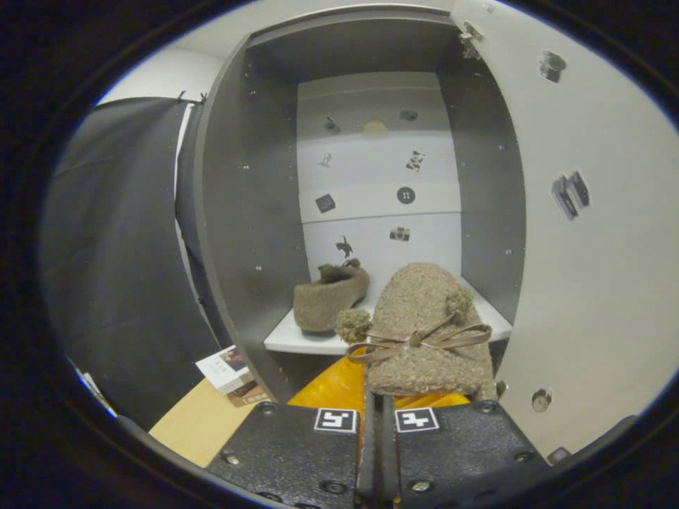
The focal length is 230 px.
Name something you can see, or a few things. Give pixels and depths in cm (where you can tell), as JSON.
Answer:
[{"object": "white shelf", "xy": [299, 339], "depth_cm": 31.1}, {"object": "pale wooden floor", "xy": [196, 424]}]

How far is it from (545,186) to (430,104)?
418 mm

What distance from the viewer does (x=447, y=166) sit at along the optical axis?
1.397 feet

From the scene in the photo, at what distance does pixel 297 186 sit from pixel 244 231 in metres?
0.243

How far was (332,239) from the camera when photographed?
52.0cm

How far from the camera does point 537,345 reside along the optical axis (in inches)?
6.07

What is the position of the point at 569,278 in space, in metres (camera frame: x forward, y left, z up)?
(0.117, -0.184, -0.020)

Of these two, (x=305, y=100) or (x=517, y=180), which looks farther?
(x=305, y=100)

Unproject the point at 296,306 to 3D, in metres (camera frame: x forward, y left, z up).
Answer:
(0.306, 0.060, -0.080)

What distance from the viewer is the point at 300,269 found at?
49.1 centimetres

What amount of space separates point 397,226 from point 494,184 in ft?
0.800

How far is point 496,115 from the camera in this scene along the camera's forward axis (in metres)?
0.190

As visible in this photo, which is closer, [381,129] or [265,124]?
[265,124]

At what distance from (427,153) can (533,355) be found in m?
0.465

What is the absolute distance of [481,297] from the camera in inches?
13.42

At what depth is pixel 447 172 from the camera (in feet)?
1.407

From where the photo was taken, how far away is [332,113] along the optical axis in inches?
17.77

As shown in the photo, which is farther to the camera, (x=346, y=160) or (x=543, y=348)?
(x=346, y=160)
